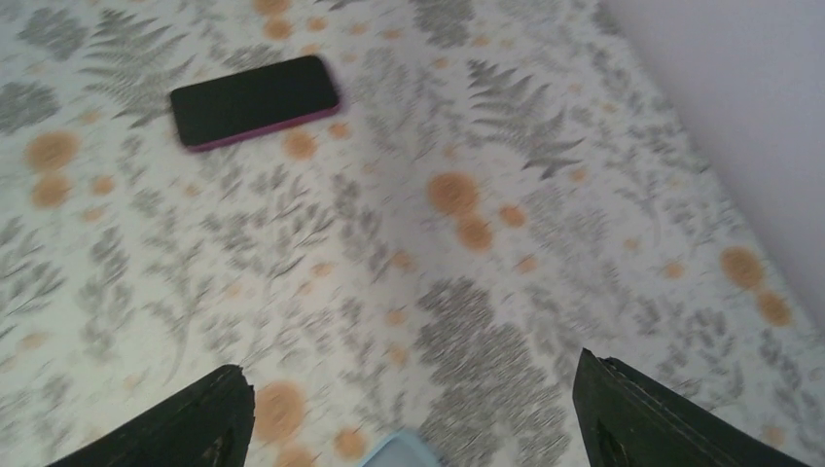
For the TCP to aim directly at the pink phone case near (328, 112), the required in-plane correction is 9 cm left and 1 cm up.
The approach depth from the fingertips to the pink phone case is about 32 cm.
